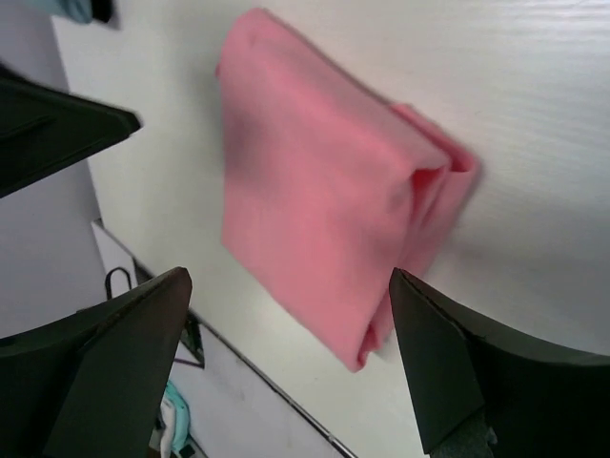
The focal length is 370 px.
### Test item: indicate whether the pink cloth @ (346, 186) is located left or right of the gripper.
right

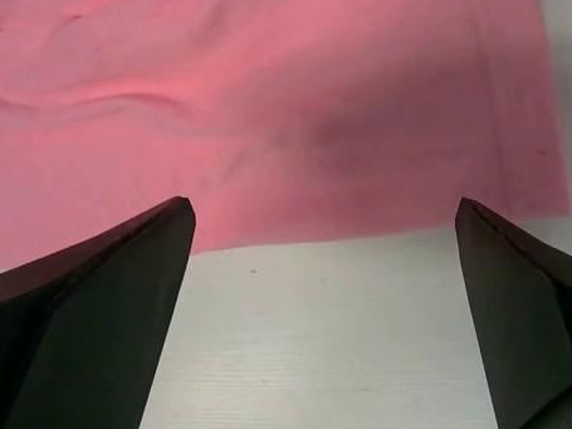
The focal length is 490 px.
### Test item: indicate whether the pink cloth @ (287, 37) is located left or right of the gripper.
left

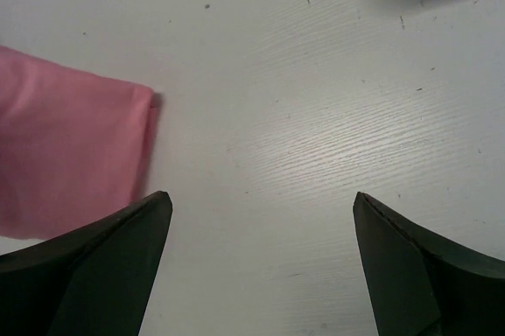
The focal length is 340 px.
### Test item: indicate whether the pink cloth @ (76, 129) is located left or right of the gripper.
left

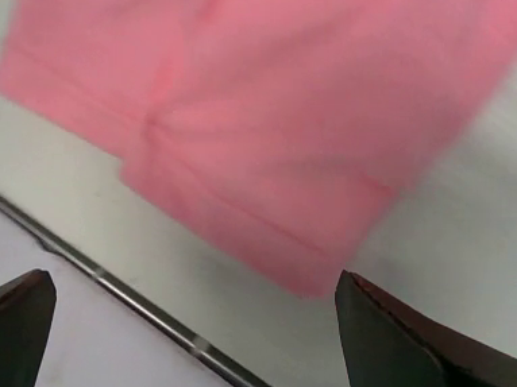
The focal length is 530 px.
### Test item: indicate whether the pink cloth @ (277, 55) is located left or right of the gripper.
right

